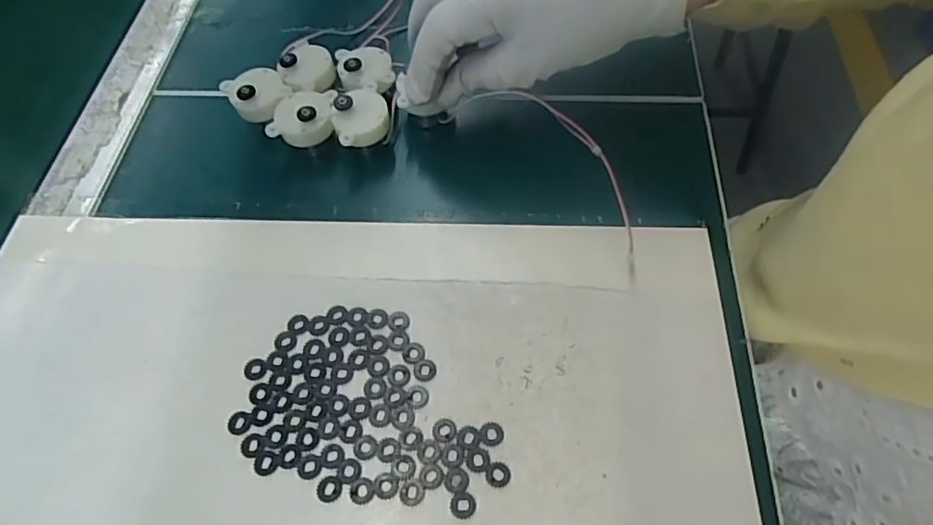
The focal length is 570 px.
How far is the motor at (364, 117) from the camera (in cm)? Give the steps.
Endpoints: (361, 88), (361, 148)
True span: about 3.3 cm
Apparent span = 148 - 88 = 60 px
Depth = focal length * true span / apparent span = 570 * 3.3 / 60 = 31.4 cm
